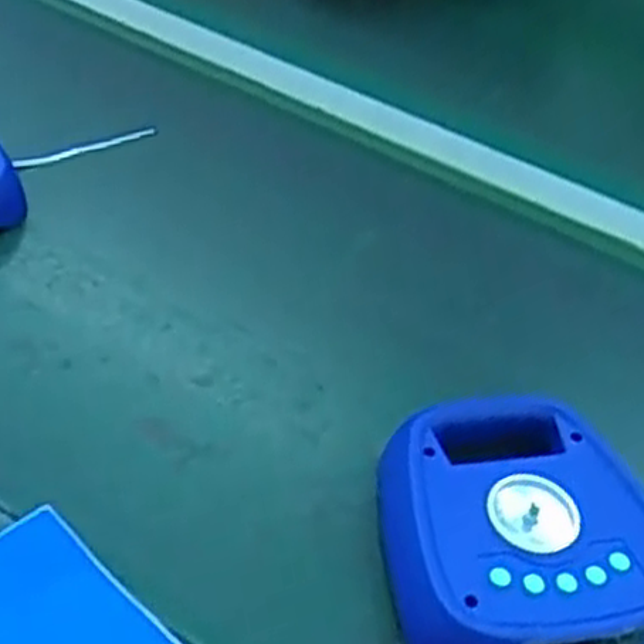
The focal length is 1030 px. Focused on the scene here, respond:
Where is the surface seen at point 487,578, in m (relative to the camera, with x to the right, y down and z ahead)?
(0.086, 0.134, 0.548)

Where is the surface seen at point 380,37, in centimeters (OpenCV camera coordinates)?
(6.3, -30.5, 108.6)

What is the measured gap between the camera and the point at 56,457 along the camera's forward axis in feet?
2.043

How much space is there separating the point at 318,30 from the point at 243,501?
62.3cm

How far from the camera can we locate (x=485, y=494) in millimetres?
586

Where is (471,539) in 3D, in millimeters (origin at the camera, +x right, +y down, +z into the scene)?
(81, 117, 562)

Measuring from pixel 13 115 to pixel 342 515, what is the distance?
1.944ft

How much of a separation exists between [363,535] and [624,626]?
0.498 feet

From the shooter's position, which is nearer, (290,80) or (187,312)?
(187,312)

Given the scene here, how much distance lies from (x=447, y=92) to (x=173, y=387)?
597 mm

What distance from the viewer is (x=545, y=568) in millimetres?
556

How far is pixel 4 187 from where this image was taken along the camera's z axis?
762mm

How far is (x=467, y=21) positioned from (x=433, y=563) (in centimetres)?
71.6

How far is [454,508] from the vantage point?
576mm

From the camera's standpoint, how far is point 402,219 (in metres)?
0.785

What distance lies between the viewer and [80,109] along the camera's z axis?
3.252 feet

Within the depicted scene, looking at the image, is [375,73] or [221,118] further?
[375,73]

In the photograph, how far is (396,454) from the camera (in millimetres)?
612

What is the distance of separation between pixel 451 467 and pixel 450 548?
5.5cm

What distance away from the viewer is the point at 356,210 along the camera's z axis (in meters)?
0.793

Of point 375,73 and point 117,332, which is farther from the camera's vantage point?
point 375,73

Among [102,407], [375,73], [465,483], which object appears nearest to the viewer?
[465,483]

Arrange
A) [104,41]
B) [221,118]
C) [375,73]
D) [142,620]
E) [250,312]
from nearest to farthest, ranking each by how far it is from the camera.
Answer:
[142,620] → [250,312] → [221,118] → [104,41] → [375,73]
